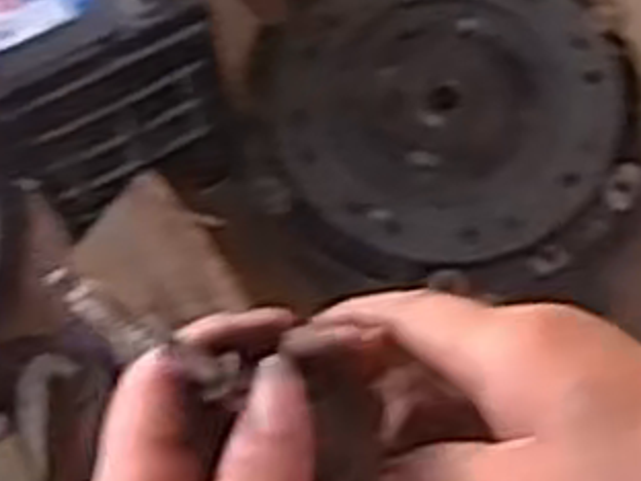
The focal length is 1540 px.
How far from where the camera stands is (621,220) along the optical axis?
908mm

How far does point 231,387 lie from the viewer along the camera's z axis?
0.424 metres

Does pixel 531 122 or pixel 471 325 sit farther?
pixel 531 122

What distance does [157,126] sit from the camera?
89.5cm

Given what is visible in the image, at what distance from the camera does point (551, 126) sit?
940mm

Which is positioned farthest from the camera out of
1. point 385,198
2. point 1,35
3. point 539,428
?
point 385,198

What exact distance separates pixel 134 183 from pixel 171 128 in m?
0.039

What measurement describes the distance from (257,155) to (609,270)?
0.744ft

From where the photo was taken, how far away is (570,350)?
1.407ft

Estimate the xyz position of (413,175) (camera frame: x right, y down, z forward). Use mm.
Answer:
(57, -39, 933)

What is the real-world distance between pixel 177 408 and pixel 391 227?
20.24 inches

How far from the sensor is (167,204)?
2.898 feet

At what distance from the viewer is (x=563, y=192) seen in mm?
921

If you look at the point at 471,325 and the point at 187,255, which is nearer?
the point at 471,325

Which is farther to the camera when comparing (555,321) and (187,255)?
(187,255)

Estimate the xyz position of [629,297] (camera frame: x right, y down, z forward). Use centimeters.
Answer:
(18.9, 3.5, 93.4)

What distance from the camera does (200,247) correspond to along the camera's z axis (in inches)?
34.10

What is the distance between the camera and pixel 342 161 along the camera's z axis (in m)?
0.935

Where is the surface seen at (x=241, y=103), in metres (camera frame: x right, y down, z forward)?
(-0.049, -0.084, 0.955)

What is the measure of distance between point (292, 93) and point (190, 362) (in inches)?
21.25

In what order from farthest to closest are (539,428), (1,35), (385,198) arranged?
(385,198) → (1,35) → (539,428)

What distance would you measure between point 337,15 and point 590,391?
22.94 inches

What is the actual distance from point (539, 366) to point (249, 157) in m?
0.540
